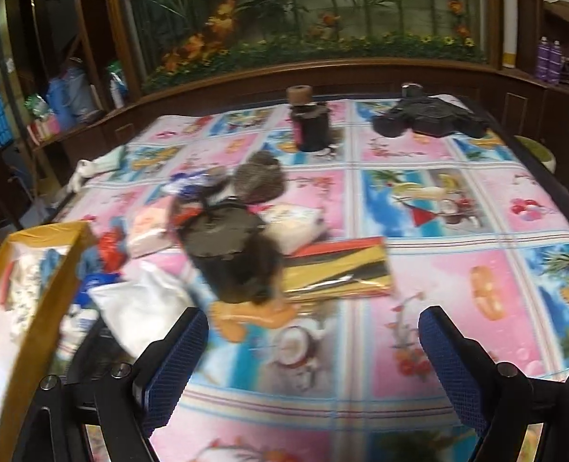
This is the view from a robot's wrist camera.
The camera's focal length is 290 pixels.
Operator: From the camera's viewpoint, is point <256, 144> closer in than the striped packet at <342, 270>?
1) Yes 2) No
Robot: 2) No
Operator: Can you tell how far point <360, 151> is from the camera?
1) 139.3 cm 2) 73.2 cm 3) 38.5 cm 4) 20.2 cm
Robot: 3) 38.5 cm
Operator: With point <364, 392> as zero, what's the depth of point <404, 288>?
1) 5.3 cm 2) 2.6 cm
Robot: 1) 5.3 cm
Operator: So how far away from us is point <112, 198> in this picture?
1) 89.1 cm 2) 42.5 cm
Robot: 2) 42.5 cm
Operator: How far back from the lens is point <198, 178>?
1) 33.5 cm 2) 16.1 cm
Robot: 1) 33.5 cm
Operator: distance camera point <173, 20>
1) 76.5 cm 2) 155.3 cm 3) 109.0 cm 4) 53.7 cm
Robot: 3) 109.0 cm
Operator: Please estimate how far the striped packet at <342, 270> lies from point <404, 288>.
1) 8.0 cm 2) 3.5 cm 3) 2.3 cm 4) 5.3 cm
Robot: 4) 5.3 cm
